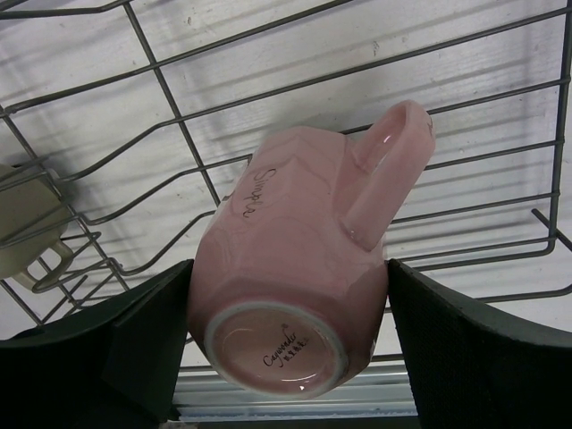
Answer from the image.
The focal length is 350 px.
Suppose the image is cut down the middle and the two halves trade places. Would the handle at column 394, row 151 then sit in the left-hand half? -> Yes.
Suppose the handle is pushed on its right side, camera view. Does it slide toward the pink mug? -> Yes.
